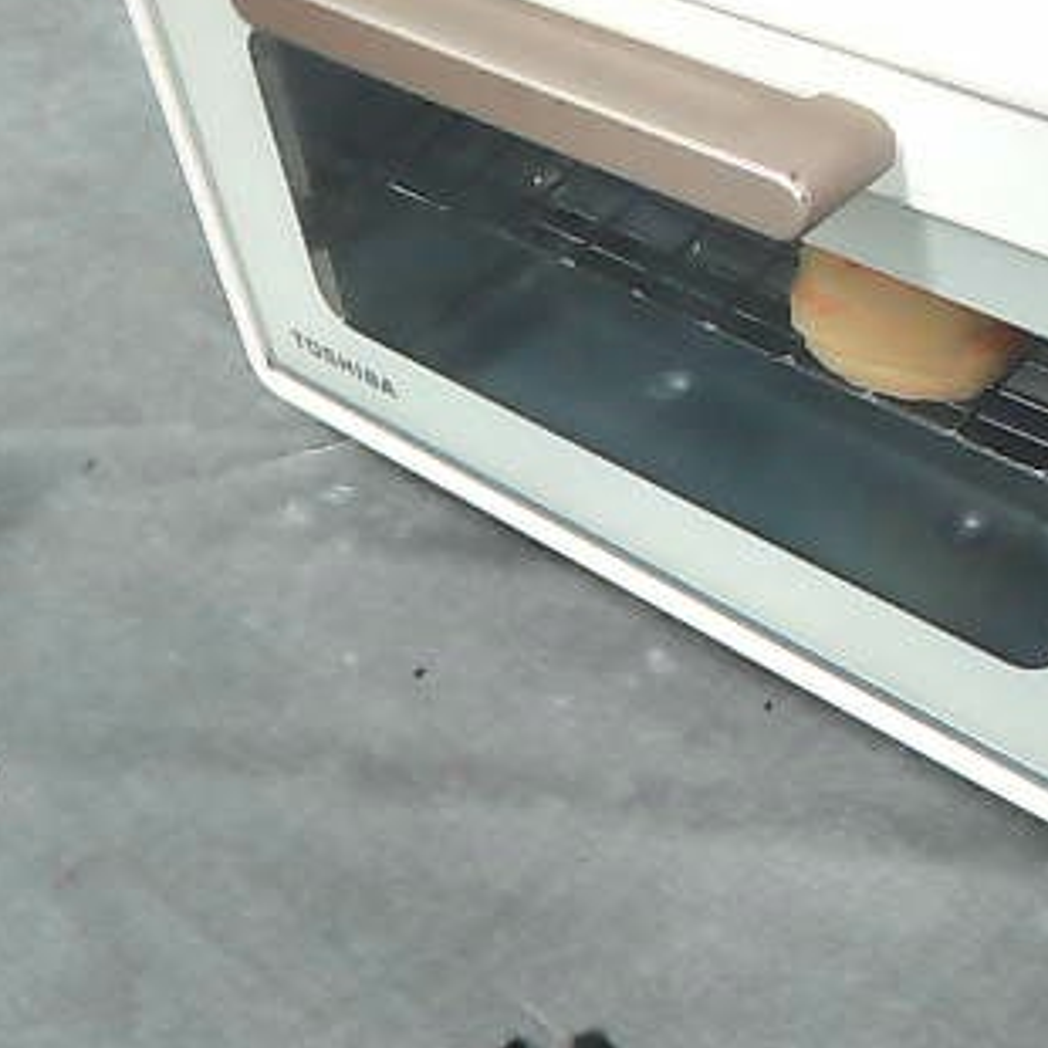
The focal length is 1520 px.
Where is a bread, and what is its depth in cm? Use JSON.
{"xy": [877, 329], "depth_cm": 33.9}
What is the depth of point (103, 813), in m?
0.422
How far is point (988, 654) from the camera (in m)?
0.334
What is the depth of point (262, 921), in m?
0.396
